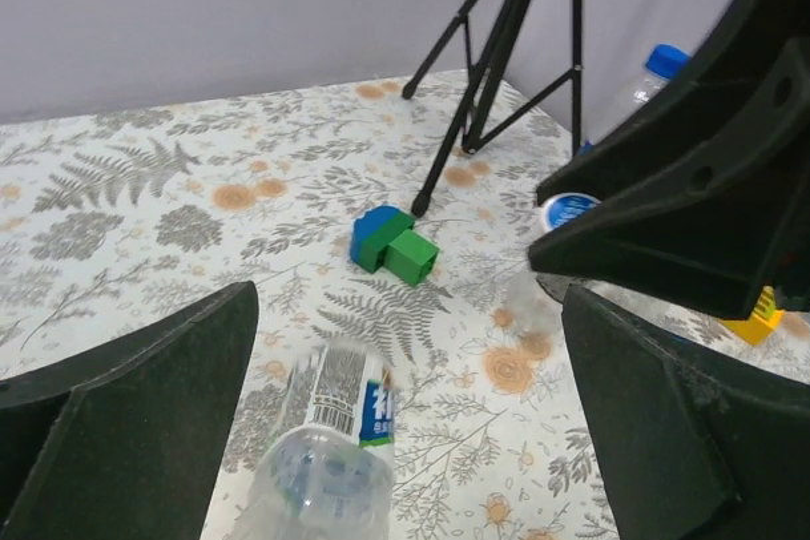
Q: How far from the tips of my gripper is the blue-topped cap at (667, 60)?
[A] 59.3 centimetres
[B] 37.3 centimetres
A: [B] 37.3 centimetres
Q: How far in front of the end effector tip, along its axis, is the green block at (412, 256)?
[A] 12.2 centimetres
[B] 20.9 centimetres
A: [B] 20.9 centimetres
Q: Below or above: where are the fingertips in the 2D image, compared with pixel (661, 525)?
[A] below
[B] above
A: [B] above
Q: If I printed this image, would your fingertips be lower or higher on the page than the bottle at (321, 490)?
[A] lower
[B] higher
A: [B] higher
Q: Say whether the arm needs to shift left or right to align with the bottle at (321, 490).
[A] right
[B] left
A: [B] left
